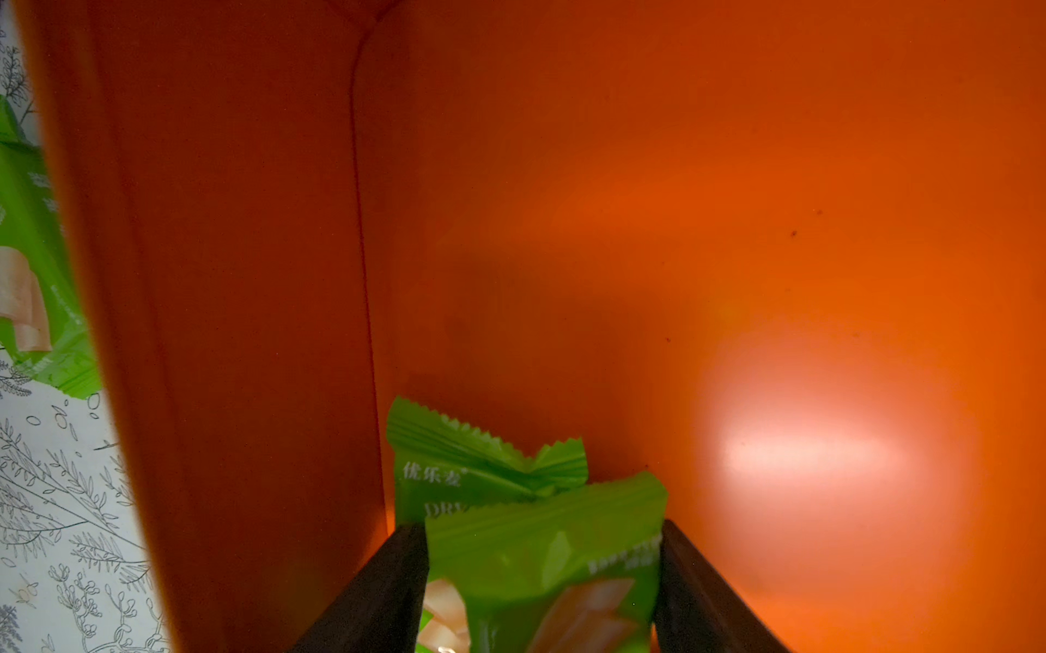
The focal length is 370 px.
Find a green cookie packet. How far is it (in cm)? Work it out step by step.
Pixel: (542, 572)
Edges: (430, 562), (658, 562)
Size in pixels = 658 - 430 = 228 px
Real size ≈ 4.8 cm
Distance = focal length * real size / size in pixels = 370 * 4.8 / 228 = 7.8 cm
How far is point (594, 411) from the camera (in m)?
0.096
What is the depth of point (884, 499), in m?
0.085
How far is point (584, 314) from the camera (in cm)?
9.1
